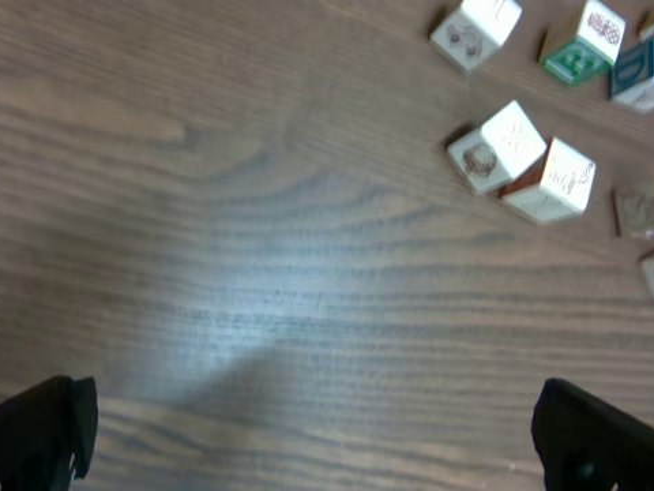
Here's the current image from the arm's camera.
<question>Where do I need to move, side to side and up and down, to be pointing at the green-lettered cube near (583, 41)? Answer in a sentence.</question>
<answer>To point right at the green-lettered cube near (583, 41), I need to shift 164mm right and 68mm up.</answer>
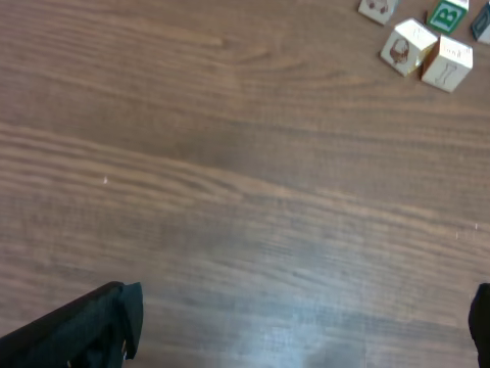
<question>Where do I need to move, side to side and up and down, to be pointing at the green-lettered cube near (437, 18)? Answer in a sentence.</question>
<answer>To point right at the green-lettered cube near (437, 18), I need to shift 149mm right and 77mm up.</answer>
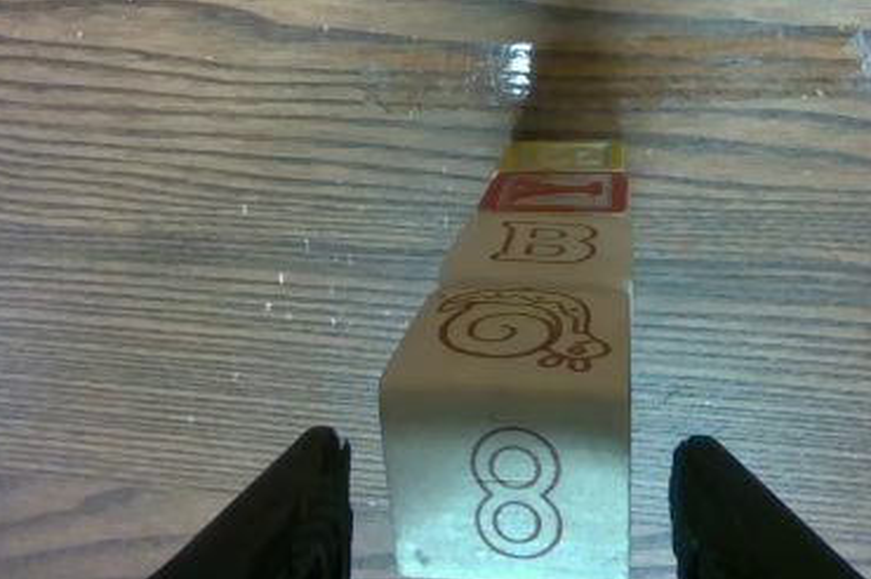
<question>Where do I need to move, side to side and up and down, to be pointing at the snail cube near (507, 373)? Answer in a sentence.</question>
<answer>To point right at the snail cube near (507, 373), I need to shift 3mm left and 14mm up.</answer>
